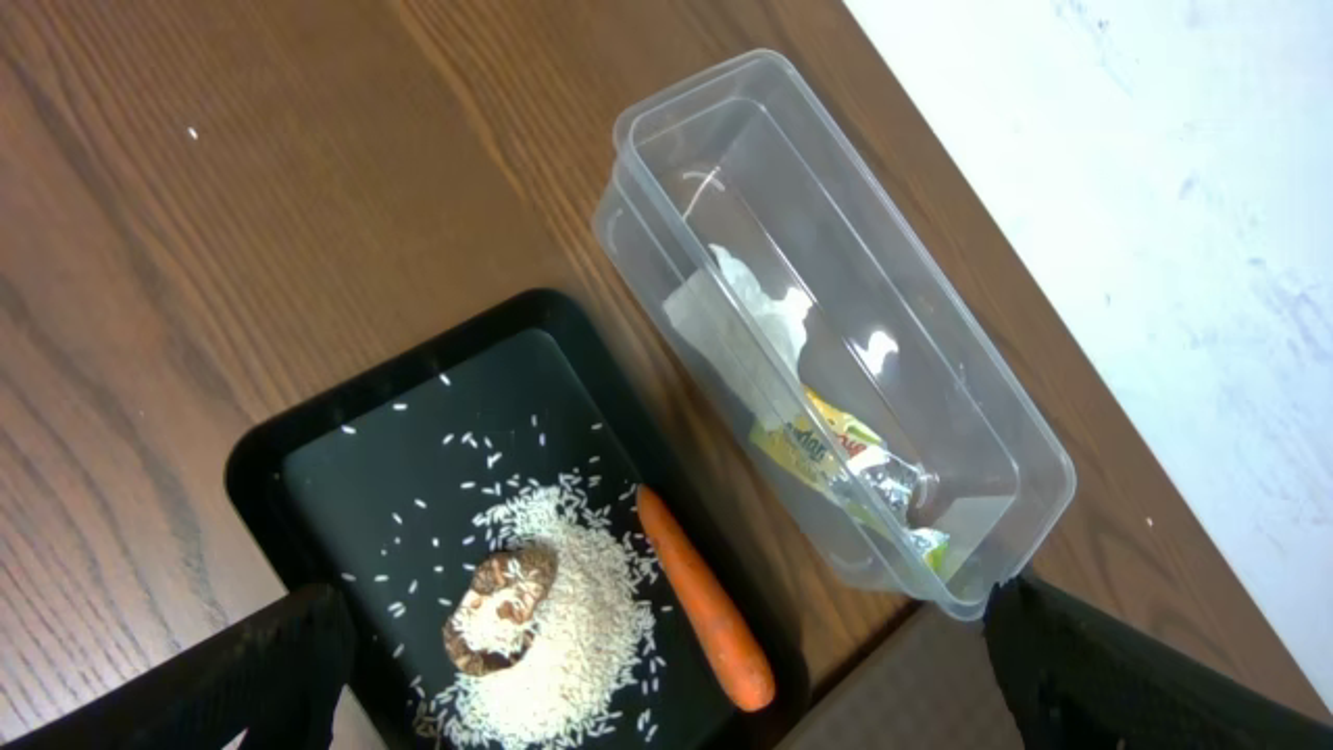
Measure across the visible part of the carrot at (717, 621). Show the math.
Actual size ≈ 13.0 cm
Endpoints: (653, 492), (761, 708)
Size in pixels = √((761 - 653)² + (708 - 492)²) = 241 px
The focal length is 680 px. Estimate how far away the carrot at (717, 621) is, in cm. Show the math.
Depth = focal length × actual size / size in pixels = 680 × 13.0 / 241 = 36.7 cm
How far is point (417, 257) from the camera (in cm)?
38.7
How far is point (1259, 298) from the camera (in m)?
0.462
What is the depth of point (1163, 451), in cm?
57.4
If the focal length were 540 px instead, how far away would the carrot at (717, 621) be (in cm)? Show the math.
Depth = focal length × actual size / size in pixels = 540 × 13.0 / 241 = 29.1 cm
